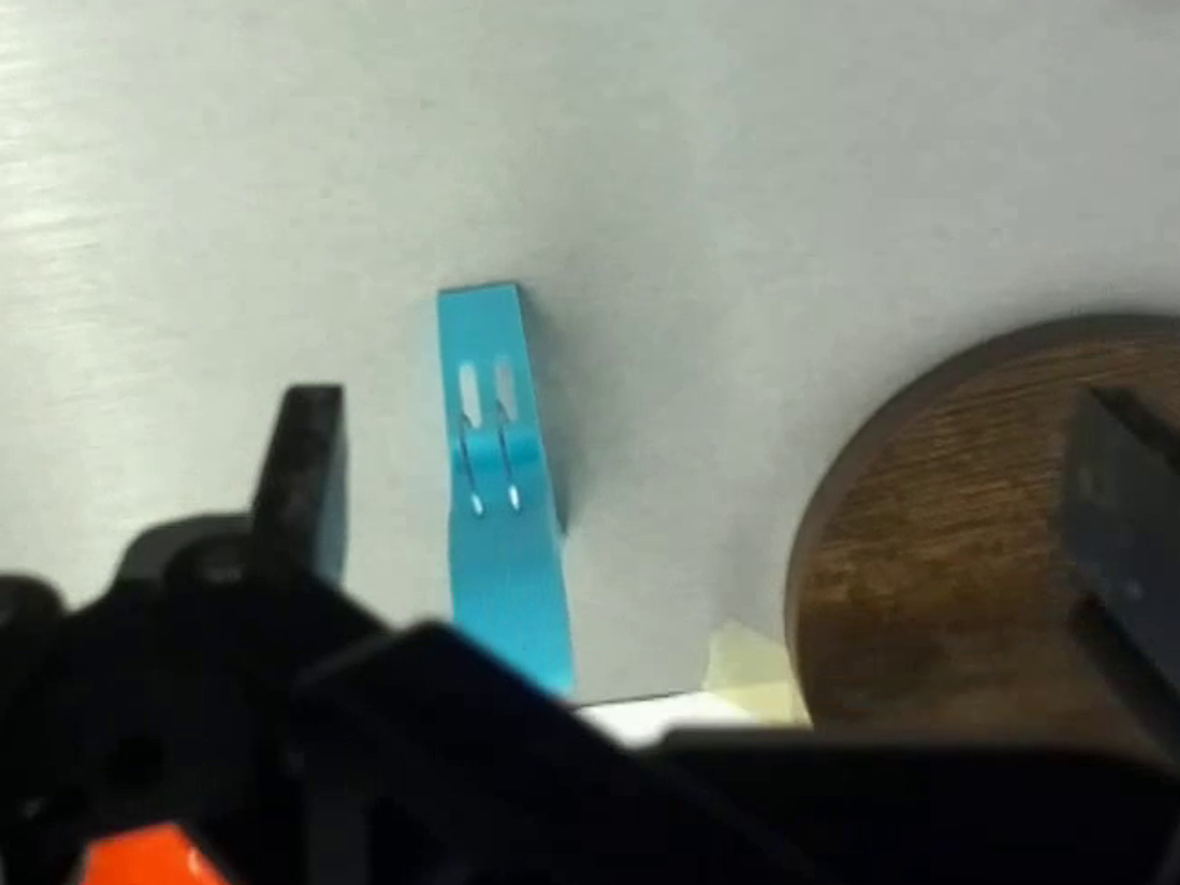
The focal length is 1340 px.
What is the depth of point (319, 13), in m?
0.327
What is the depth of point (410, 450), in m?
0.368
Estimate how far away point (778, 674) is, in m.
0.388
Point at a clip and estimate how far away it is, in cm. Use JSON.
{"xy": [512, 618], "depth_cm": 26.0}
